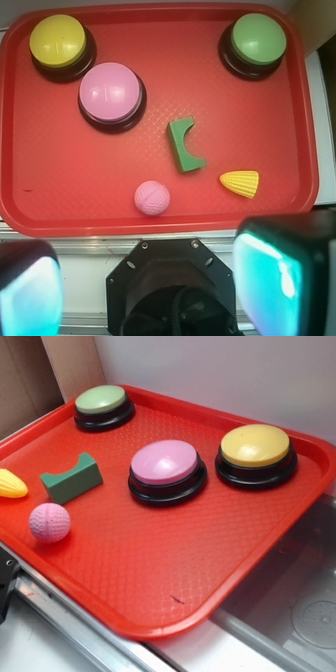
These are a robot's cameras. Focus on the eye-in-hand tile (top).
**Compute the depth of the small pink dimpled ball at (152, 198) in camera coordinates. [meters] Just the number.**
0.257

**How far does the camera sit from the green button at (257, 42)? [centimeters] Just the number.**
27.8

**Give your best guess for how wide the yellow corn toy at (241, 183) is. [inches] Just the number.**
1.1

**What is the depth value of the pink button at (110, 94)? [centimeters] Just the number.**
26.6

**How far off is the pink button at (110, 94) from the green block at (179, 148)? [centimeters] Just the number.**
10.2

